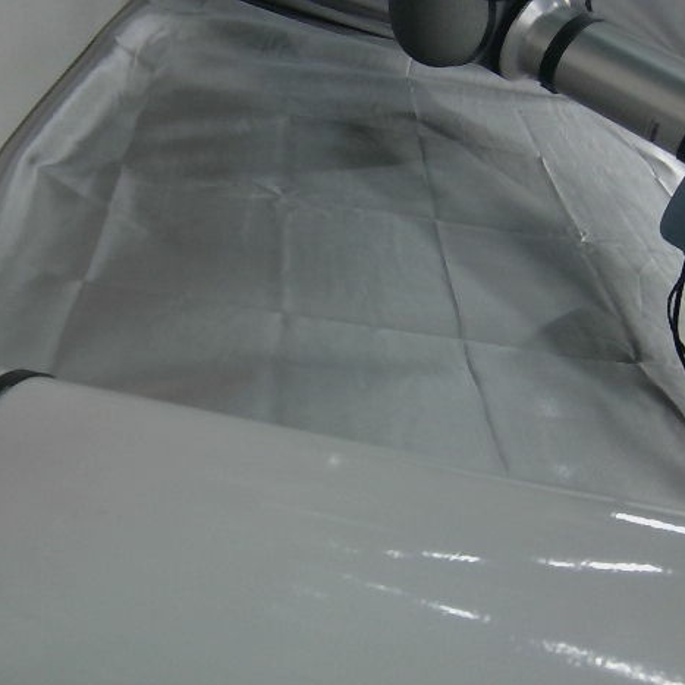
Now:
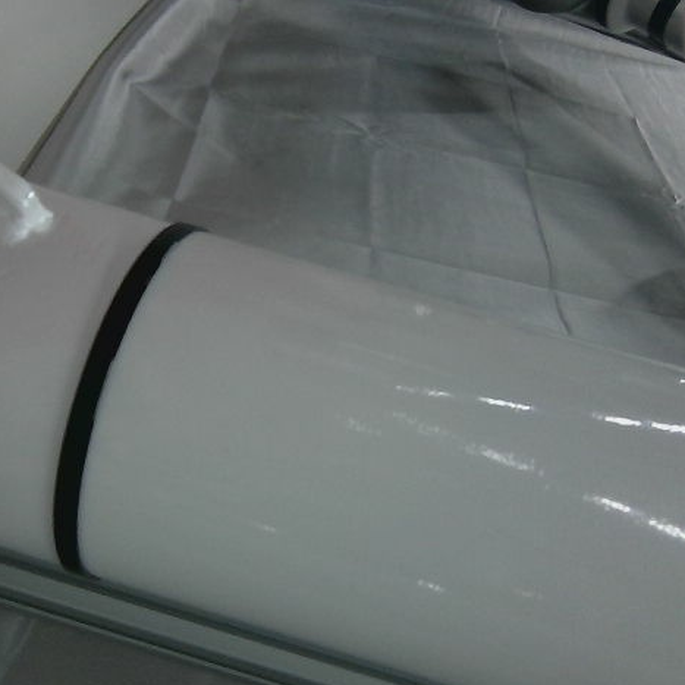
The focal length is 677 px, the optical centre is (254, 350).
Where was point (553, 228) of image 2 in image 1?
[462, 276]
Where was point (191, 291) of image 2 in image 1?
out of view
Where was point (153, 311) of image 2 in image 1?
out of view
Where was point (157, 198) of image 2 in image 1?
[68, 281]
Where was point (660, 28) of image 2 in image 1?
[550, 77]
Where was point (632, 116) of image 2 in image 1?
[539, 155]
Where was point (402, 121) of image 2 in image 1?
[314, 180]
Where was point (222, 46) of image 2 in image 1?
[135, 118]
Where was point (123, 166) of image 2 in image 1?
[33, 251]
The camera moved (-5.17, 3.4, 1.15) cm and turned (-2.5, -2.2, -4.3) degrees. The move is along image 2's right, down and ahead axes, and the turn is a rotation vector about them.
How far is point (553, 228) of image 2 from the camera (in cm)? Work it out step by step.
Match in image 1: (462, 276)
Lens distortion: small
With the camera's turn undone = (462, 276) rotated by (2.5, 2.2, 4.3) degrees = (498, 262)
Disparity in x = 498 - 553 = -55 px
Pixels from centre = 498 - 254 = 244 px
Depth = (focal length × move right - pixels from centre × move ahead) / disparity = (677 × (-5.17) - 244 × 1.15) / (-55) = (-3500.09 - 280.6) / (-55) = -3780.69 / (-55) = 68.7 cm
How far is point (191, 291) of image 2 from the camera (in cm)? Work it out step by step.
Match in image 1: out of view, so can't triangulate
Depth ≈ 19.4 cm
